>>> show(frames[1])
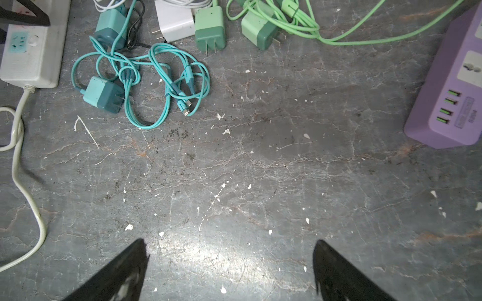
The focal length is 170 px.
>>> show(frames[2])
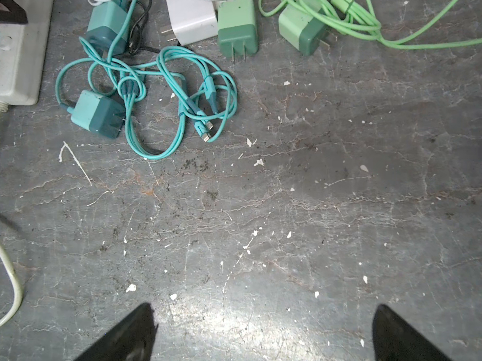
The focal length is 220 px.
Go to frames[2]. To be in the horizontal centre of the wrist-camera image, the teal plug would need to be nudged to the right.
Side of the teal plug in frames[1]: left.
